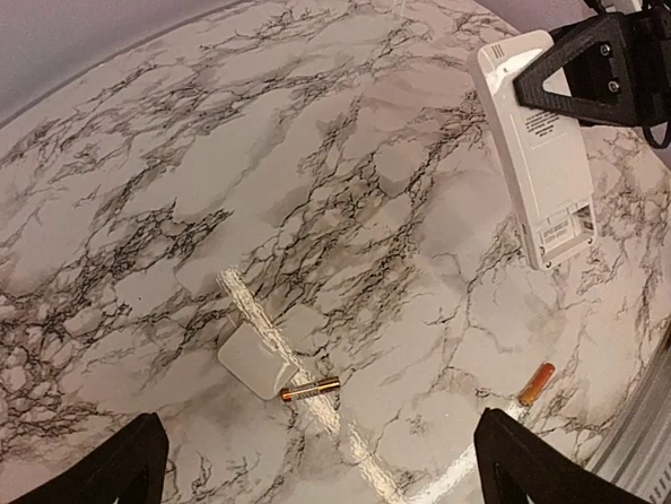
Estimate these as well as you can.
Seen from behind a backlit sign showing this photo, does the gold battery near (310, 389) appear to the right or left of the remote?
A) right B) left
A) right
From the middle of the image, which direction, right or left, should a sideways sweep go so that it meets the remote on its way to the border?
A) right B) left
A) right
